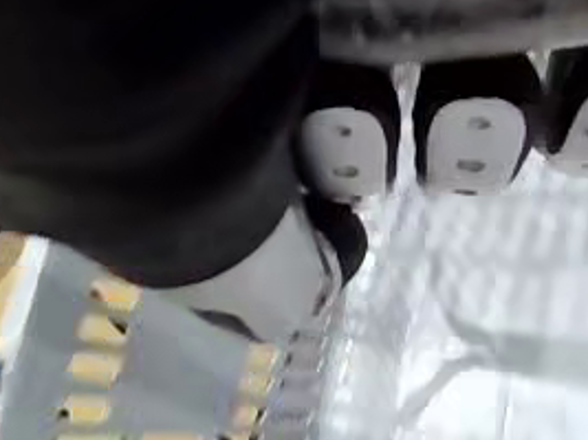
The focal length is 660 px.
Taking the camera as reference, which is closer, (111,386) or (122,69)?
(122,69)

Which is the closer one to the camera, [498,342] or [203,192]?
[203,192]

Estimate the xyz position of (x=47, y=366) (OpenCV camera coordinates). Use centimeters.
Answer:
(-8.3, 5.0, 23.2)

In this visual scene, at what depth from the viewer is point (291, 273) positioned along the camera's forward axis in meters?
0.097

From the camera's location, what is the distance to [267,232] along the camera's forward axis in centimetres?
8.6

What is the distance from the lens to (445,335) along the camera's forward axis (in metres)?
0.341

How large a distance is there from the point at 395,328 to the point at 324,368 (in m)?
0.044

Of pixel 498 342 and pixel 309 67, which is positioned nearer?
pixel 309 67

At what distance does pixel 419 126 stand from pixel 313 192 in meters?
0.020

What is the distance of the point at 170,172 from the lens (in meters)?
0.070

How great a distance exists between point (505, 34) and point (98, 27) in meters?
0.040

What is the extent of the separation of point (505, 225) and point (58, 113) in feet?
1.049

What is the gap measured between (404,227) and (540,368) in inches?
4.34

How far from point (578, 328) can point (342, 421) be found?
130mm

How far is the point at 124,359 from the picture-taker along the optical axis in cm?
25.8

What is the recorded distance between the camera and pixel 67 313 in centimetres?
23.9

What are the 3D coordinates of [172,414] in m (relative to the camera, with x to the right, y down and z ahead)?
(-0.049, 0.079, 0.273)

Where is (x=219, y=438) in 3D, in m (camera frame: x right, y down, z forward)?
(-0.033, 0.099, 0.302)

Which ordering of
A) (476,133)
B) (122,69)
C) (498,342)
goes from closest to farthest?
(122,69) < (476,133) < (498,342)

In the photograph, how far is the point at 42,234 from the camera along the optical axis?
0.077 meters

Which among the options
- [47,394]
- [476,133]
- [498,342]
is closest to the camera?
[476,133]

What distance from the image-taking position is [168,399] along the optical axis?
0.888 feet

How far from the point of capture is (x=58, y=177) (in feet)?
0.221
